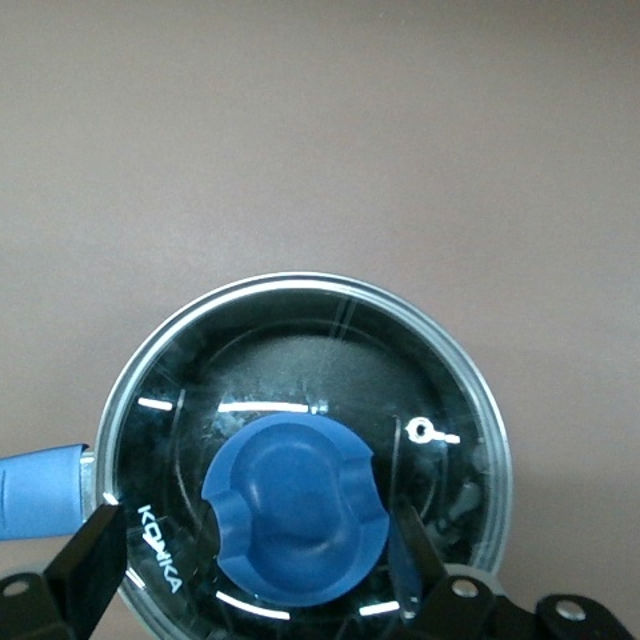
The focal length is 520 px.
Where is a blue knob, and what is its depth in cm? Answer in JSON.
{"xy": [294, 510], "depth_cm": 16.6}
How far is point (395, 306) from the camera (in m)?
0.224
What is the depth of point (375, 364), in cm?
24.6
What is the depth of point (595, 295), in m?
0.294
